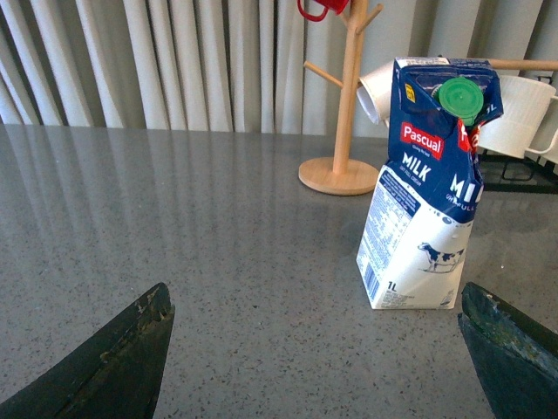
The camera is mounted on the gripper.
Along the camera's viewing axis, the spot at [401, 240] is 27 cm out.
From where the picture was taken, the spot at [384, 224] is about 29 cm away.
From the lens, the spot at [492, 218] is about 45 cm away.
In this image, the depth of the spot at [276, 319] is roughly 29 cm.
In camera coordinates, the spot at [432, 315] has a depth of 29 cm.
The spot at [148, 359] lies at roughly 8 cm from the camera.
